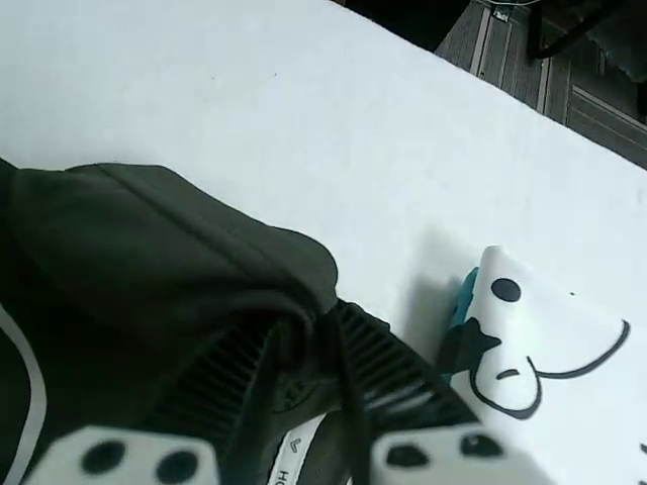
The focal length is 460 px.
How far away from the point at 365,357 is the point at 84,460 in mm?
58

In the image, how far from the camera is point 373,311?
7.93 inches

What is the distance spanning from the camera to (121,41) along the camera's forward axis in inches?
8.21

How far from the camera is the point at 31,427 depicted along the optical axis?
5.71 inches

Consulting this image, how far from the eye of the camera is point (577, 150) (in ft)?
0.892

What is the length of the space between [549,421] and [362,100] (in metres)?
0.166

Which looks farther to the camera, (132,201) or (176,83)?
(176,83)

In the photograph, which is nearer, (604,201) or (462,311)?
(462,311)

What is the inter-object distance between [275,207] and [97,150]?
76mm

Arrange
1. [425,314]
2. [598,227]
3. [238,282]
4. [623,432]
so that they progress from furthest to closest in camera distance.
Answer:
1. [598,227]
2. [425,314]
3. [623,432]
4. [238,282]

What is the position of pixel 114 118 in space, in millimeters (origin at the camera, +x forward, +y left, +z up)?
(196, 86, 50)

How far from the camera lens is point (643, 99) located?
1.535 meters

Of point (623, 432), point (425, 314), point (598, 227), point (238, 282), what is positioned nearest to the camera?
point (238, 282)

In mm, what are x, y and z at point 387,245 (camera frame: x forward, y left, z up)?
(214, -33, -4)

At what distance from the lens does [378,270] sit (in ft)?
0.684

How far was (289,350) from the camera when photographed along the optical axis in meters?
0.125

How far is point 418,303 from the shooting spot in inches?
8.23

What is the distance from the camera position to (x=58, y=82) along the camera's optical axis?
0.635 ft

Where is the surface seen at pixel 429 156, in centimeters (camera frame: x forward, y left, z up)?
(23.9, -5.8, 4.2)

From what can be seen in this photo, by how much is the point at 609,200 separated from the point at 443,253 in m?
0.120

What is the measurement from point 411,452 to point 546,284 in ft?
0.444

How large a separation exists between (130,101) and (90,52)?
0.029 m

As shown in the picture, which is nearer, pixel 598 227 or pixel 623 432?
pixel 623 432
